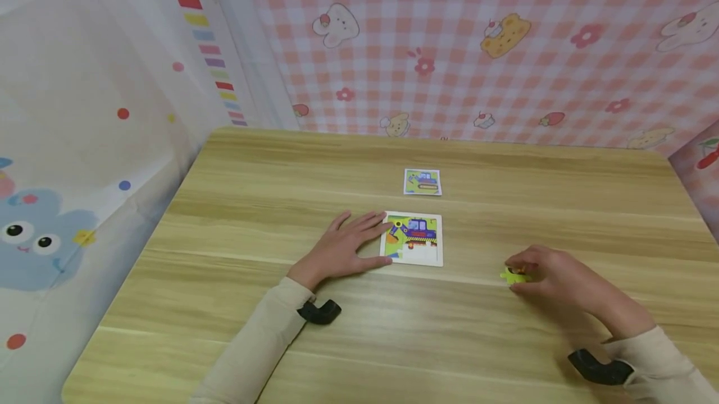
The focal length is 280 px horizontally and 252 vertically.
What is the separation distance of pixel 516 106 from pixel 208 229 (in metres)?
0.642

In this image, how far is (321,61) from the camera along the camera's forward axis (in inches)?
19.54

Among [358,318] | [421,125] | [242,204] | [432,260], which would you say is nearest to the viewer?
[358,318]

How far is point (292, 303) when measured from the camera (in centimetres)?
39.2

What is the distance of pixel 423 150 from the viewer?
2.052 feet

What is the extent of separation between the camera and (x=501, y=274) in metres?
0.467

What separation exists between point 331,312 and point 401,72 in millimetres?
473

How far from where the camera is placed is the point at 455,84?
1.686 feet

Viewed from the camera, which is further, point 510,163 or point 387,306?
point 510,163

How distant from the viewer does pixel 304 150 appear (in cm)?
62.7

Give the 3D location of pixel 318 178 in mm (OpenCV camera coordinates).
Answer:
(-90, -54, 583)

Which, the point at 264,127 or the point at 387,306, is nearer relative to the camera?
the point at 387,306

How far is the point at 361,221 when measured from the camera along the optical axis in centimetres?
51.2

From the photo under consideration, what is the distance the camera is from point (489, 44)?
1.449ft

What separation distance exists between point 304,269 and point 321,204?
169 millimetres

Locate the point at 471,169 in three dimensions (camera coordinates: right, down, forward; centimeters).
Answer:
(23.0, -7.7, 59.4)

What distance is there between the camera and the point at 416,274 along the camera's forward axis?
0.469 metres

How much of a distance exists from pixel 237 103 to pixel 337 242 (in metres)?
0.419

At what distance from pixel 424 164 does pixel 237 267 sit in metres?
0.427

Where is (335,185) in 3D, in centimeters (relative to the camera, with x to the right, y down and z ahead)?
(-5.5, -3.7, 57.5)

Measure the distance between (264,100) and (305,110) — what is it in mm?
88

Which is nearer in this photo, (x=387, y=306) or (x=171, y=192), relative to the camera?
(x=387, y=306)

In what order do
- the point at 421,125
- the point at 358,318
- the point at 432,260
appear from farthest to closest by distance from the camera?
1. the point at 421,125
2. the point at 432,260
3. the point at 358,318
